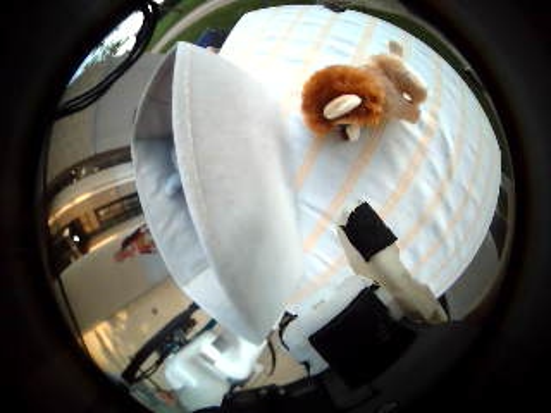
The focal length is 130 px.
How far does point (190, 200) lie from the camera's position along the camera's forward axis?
2.36 inches

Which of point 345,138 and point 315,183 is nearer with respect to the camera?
point 345,138

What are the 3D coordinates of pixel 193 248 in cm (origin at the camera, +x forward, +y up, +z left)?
(26.2, -10.6, 18.7)

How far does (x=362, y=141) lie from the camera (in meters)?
0.137

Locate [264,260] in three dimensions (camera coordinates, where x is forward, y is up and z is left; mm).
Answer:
(119, -56, 10)

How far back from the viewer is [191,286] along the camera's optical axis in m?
0.231

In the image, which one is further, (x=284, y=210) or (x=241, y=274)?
(x=284, y=210)

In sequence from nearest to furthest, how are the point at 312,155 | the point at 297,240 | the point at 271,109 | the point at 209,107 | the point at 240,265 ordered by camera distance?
the point at 209,107
the point at 240,265
the point at 271,109
the point at 312,155
the point at 297,240

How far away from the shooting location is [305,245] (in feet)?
0.723

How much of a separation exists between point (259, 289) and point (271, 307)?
0.049m

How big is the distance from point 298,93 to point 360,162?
129 millimetres

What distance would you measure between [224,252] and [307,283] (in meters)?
0.239

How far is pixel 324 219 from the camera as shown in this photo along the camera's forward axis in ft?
0.627

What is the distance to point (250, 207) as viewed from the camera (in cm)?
10.3

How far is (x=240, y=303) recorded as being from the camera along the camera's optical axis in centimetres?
8.6

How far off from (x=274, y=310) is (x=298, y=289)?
0.481 ft

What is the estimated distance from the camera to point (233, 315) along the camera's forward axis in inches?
6.67

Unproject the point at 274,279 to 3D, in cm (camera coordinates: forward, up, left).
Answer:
(13.8, -8.9, 0.0)

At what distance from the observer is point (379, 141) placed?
12.6 centimetres

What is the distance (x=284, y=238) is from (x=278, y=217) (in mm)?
34

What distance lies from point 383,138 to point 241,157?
0.556ft

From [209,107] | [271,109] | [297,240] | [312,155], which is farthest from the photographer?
[297,240]
